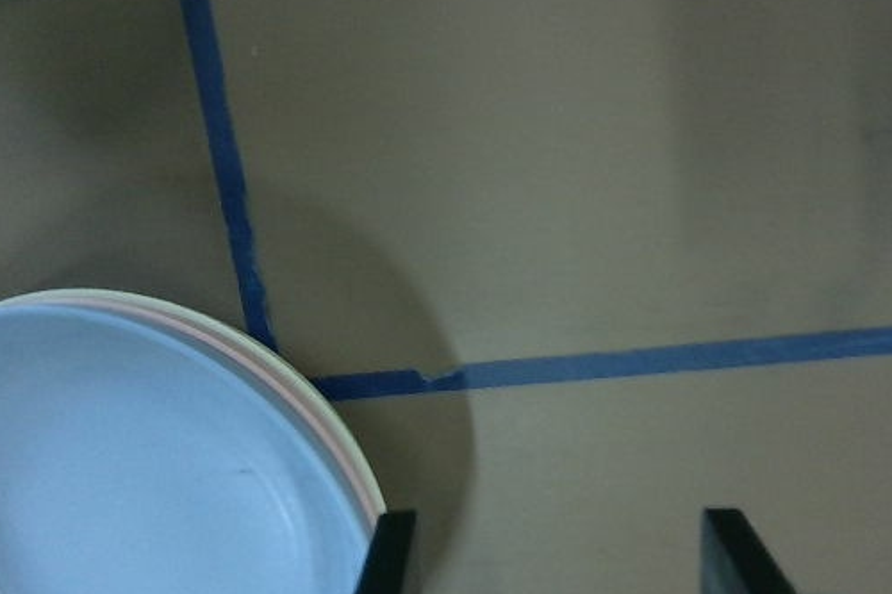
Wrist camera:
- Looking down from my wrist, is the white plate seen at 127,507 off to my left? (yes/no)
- Yes.
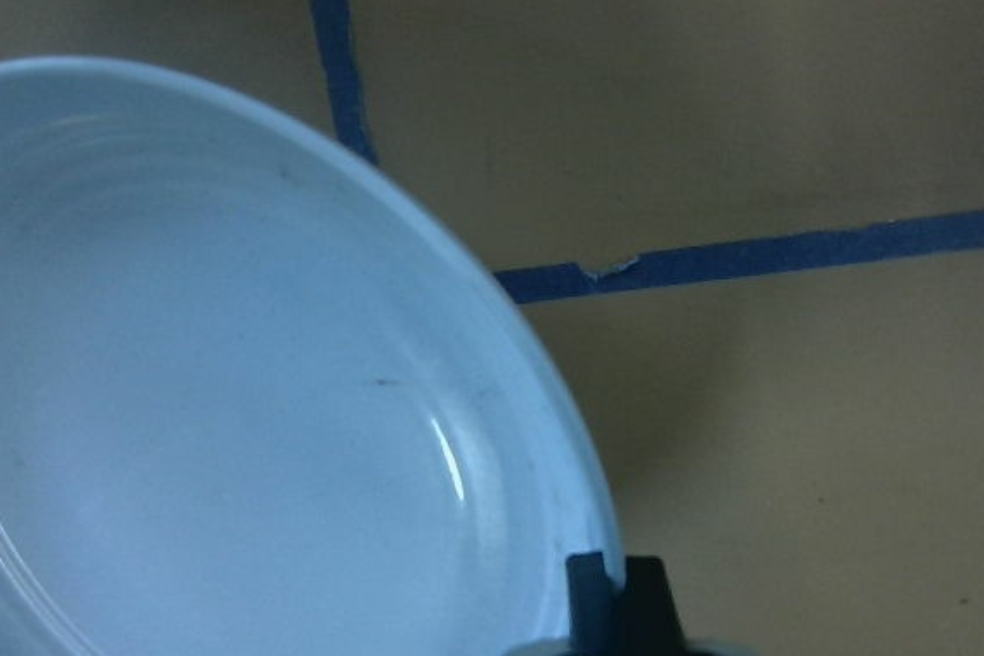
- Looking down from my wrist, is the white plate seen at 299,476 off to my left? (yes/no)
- Yes.
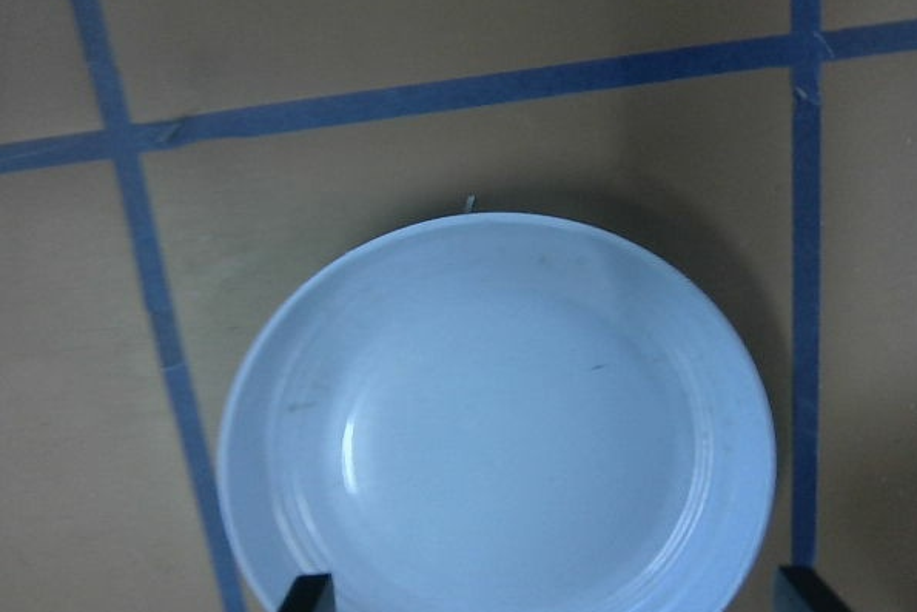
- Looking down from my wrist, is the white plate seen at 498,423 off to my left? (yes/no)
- Yes.
